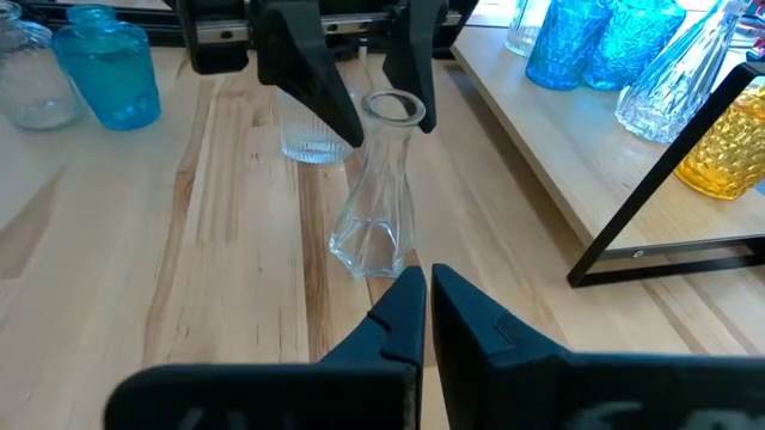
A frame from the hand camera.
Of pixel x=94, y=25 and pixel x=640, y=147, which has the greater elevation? Pixel x=94, y=25
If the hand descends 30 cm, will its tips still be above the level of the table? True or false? False
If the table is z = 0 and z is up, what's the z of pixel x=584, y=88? 4.7 cm
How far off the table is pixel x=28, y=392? 0.0 cm
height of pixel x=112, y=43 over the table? 8.0 cm
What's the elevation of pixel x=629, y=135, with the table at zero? 4.7 cm
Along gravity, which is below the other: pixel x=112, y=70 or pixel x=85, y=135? Pixel x=85, y=135
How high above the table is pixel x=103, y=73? 5.9 cm
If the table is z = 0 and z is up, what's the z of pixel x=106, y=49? 7.7 cm
